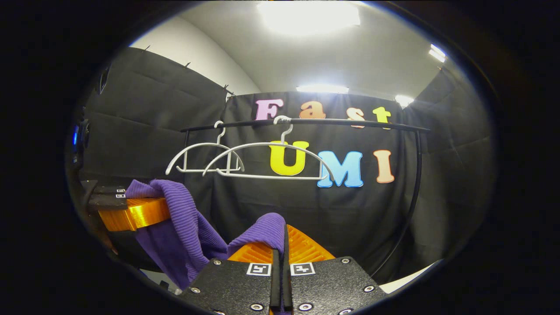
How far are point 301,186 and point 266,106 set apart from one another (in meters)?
0.869

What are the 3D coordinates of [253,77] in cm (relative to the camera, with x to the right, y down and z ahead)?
(-56.8, -198.2, 243.1)

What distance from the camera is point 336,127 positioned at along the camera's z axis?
108.3 cm

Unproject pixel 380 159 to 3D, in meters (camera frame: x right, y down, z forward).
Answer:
(0.804, -0.006, 0.920)

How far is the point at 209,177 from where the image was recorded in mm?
1113

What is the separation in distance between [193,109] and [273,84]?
2.281 metres

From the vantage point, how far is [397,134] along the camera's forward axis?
0.922m

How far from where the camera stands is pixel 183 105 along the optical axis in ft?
2.756

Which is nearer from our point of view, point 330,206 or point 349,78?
point 330,206

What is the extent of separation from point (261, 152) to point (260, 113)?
16.88 inches

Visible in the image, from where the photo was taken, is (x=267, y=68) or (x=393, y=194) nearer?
(x=393, y=194)

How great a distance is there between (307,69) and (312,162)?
7.222ft

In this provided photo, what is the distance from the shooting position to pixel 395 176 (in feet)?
2.789

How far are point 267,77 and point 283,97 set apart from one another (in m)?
1.743

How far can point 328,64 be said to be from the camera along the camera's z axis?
1827mm

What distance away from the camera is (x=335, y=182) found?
0.976 meters

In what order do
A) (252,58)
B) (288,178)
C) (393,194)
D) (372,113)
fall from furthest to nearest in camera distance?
(252,58), (372,113), (393,194), (288,178)

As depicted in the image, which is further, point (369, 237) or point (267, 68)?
point (267, 68)

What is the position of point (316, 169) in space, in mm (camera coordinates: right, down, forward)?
(273, 77, 1034)

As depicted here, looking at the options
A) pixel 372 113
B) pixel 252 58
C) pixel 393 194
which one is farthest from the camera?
pixel 252 58

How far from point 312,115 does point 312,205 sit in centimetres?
84.5

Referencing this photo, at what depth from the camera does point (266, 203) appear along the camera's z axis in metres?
1.036

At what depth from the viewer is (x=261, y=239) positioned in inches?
3.91
